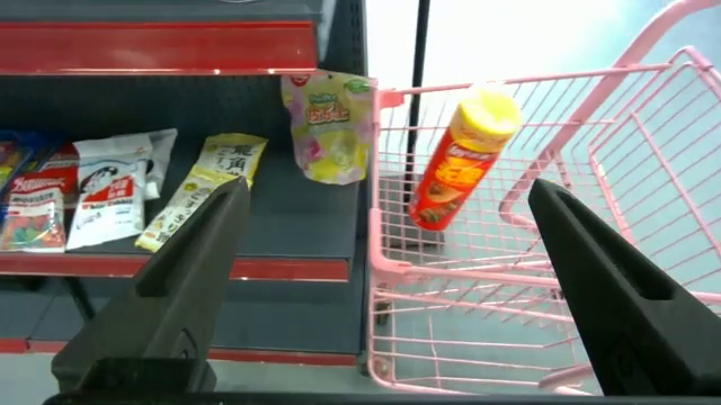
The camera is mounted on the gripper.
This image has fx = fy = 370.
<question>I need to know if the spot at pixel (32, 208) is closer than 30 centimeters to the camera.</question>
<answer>no</answer>
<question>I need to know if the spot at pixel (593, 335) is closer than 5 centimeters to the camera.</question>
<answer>no</answer>
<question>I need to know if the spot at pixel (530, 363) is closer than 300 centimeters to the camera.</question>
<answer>yes</answer>
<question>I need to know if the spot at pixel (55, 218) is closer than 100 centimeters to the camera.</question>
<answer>yes</answer>
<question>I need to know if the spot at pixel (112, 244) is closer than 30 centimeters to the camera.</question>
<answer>no</answer>
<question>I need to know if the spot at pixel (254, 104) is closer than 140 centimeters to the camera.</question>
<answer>yes</answer>
